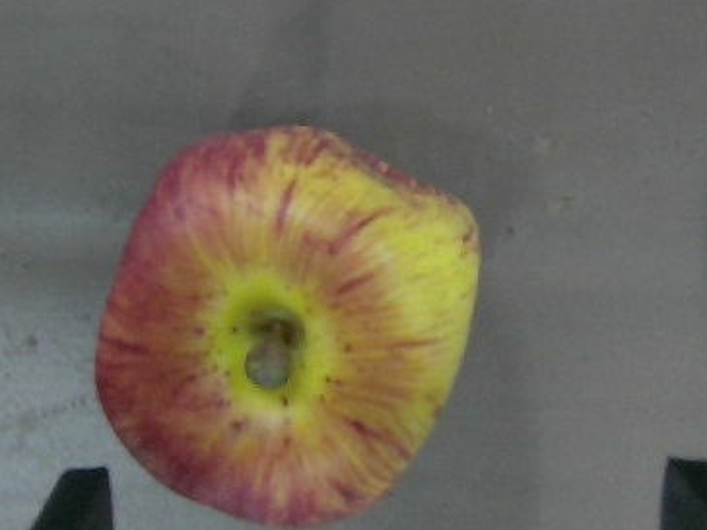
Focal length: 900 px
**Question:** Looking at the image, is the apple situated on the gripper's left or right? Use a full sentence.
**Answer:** In this image, the apple sits on the gripper's left.

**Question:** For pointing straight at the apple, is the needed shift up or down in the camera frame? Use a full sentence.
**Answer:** In the wrist camera image, pointing straight at the apple requires the gripper to move up.

